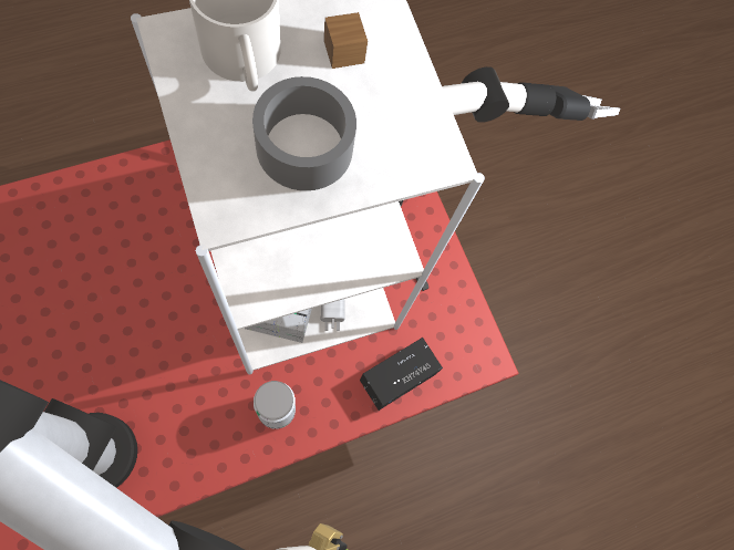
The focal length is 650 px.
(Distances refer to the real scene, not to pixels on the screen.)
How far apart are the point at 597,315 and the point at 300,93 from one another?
164.5 centimetres

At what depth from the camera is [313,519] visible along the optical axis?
1.770m

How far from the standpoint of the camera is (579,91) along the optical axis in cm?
232.0

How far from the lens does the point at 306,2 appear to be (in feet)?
2.356

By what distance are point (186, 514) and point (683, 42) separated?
2.355m

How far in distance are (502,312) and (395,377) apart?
37.57 inches

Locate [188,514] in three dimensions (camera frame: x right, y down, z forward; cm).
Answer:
(-47.8, 64.2, 174.6)

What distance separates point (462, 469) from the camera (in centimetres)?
185.1

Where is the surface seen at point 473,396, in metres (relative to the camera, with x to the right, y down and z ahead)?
(0.317, 0.363, 1.924)

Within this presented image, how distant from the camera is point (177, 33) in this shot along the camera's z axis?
68.9 centimetres

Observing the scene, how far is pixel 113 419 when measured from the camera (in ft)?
3.631

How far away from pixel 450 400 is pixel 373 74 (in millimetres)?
694

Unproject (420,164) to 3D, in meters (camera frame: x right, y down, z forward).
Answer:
(0.054, -0.112, 0.667)

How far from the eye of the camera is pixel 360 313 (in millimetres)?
1239

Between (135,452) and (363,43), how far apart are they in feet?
2.606

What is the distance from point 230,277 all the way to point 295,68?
0.341 m

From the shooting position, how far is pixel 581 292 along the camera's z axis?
206.8 centimetres

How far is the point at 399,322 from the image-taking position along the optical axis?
119.4 cm
